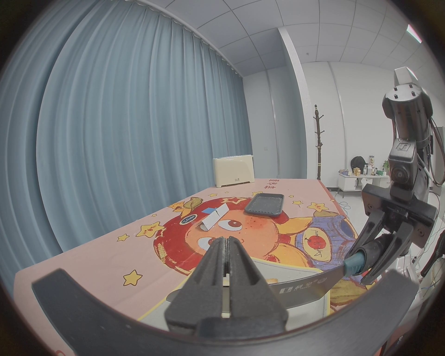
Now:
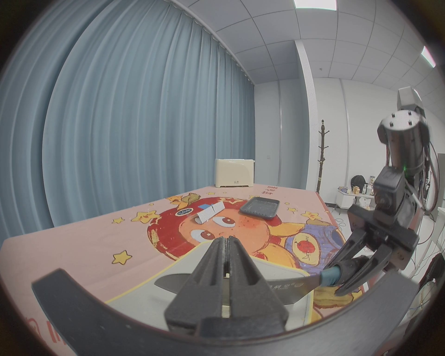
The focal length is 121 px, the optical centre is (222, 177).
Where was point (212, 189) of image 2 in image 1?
[214, 190]
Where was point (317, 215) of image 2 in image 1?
[323, 205]
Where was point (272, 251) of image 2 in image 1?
[283, 252]
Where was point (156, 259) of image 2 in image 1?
[167, 276]
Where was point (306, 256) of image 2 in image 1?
[317, 253]
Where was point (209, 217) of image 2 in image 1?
[214, 222]
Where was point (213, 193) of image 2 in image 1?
[215, 194]
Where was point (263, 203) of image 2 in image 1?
[267, 199]
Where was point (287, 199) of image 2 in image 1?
[290, 191]
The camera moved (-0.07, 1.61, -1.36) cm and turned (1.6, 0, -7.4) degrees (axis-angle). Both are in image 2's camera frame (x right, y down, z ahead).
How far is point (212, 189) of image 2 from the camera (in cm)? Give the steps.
Match in image 1: (214, 190)
Lens distortion: small
With the camera's turn undone = (214, 190) rotated by (-1.6, 0, 7.4) degrees = (212, 192)
Shift in y = 192 − 189 = 3 px, too small to triangulate
Estimated depth ≈ 63.7 cm
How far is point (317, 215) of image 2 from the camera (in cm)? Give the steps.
Match in image 1: (323, 205)
Lens distortion: too large to triangulate
Estimated depth ≈ 31.5 cm
